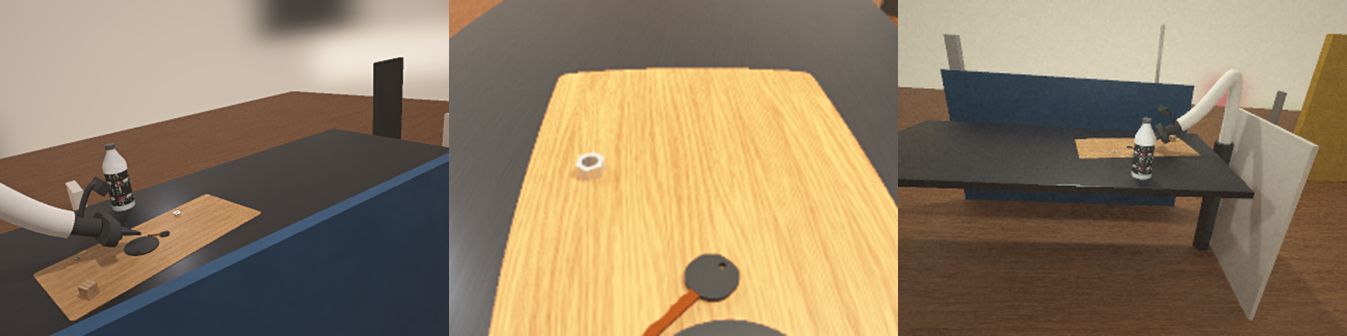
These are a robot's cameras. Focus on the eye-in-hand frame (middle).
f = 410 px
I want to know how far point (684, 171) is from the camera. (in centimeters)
25.3 cm
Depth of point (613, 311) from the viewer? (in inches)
6.9 in
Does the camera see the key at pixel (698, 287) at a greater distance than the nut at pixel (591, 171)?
no
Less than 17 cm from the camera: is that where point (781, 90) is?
no
